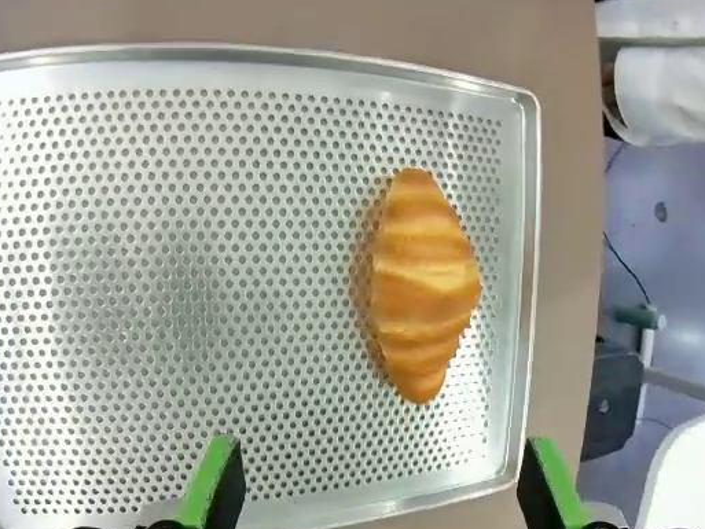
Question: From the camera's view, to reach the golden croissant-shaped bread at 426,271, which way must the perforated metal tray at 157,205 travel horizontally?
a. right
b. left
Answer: a

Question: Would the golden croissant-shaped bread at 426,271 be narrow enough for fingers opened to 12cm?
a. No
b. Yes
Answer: b

